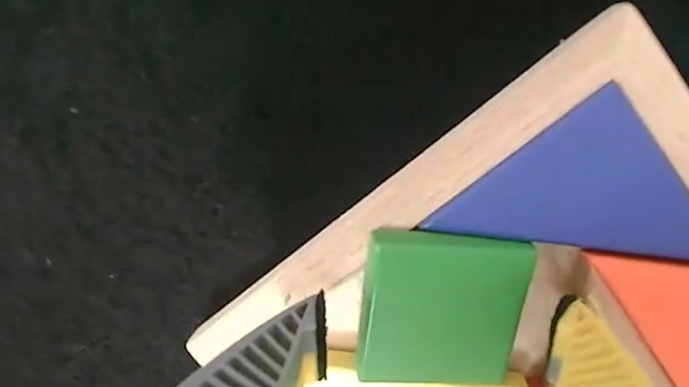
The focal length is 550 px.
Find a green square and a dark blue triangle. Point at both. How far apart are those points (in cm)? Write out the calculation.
Green square: at (445, 309), depth ≈ 12.0 cm
Dark blue triangle: at (583, 189), depth ≈ 11.7 cm
Offset across the image ≈ 3.9 cm
Depth offset = 12.0 - 11.7 = 0.3 cm
Straight-line distance = √(offset across the image² + depth offset²) = √(3.9² + 0.3²) = 3.9 cm
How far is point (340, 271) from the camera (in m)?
0.13
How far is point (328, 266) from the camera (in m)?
0.13
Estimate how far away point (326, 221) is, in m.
0.13
